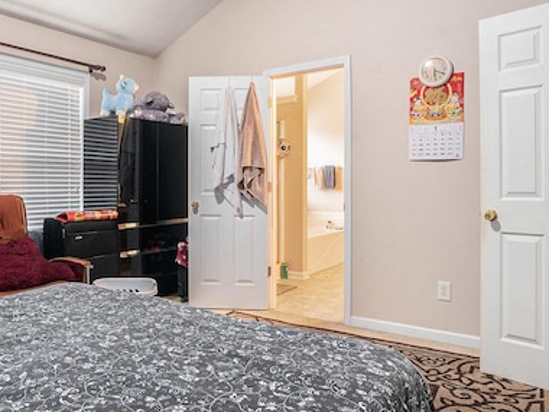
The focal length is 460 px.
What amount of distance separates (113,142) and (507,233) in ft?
10.2

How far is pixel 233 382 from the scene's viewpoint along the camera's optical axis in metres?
1.07

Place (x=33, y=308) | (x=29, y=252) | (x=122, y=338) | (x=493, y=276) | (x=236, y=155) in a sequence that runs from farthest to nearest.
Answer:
1. (x=236, y=155)
2. (x=29, y=252)
3. (x=493, y=276)
4. (x=33, y=308)
5. (x=122, y=338)

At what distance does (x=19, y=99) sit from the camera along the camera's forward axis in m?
3.66

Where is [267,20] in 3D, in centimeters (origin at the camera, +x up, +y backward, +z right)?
(161, -397, -6)

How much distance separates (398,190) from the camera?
3.35m

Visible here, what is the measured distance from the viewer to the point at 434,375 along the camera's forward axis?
2.61m

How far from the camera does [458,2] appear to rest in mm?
3072

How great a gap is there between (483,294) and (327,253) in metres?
3.57

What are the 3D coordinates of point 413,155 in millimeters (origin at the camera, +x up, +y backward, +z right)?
(356, -3264, 970)

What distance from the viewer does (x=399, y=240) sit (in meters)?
3.36

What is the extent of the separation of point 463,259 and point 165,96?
295 cm

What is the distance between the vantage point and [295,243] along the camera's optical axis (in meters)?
5.63

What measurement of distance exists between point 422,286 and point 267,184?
1.48m

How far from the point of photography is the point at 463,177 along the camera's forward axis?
10.2 ft

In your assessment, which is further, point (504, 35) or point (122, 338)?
point (504, 35)

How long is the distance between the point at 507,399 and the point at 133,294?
184 centimetres

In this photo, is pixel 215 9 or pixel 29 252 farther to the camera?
pixel 215 9

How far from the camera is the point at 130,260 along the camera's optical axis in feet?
13.0

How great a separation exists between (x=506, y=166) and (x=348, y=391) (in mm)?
1975

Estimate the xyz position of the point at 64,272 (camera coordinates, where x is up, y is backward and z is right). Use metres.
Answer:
(-0.47, -3.24, -1.49)

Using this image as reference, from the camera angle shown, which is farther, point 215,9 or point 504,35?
point 215,9

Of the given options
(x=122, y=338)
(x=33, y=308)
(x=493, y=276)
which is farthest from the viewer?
(x=493, y=276)
